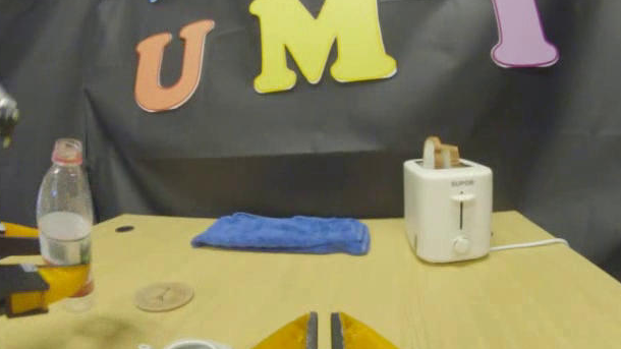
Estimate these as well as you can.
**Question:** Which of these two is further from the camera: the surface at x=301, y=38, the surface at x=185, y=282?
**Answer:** The surface at x=301, y=38

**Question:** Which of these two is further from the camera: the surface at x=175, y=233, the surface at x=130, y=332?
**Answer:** The surface at x=175, y=233

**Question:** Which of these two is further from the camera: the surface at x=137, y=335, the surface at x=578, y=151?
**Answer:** The surface at x=578, y=151

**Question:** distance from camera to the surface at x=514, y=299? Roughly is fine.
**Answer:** 32 cm

